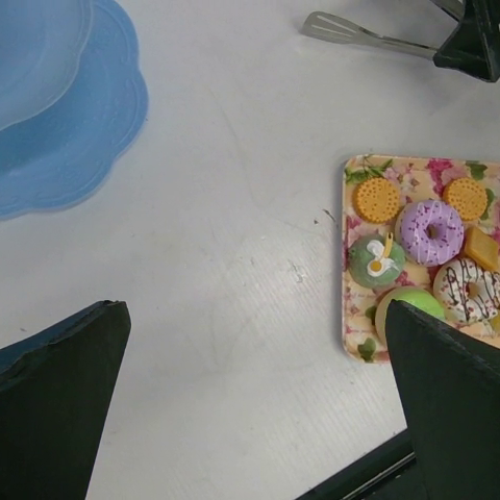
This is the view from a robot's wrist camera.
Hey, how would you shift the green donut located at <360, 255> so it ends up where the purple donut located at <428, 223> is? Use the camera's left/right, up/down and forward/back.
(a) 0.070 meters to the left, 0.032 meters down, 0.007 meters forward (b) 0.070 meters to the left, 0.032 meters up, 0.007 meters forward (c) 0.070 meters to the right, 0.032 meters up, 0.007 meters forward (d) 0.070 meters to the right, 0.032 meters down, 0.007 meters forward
(c)
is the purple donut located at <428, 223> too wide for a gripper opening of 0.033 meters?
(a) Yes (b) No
(a)
